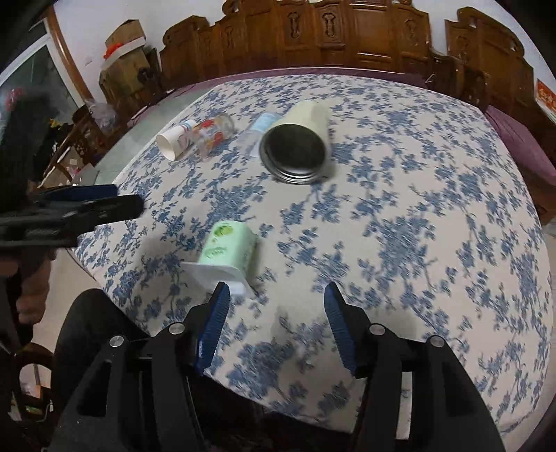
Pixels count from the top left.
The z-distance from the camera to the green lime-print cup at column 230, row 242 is 7.8 inches.
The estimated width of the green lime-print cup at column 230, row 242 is 1.9 inches.
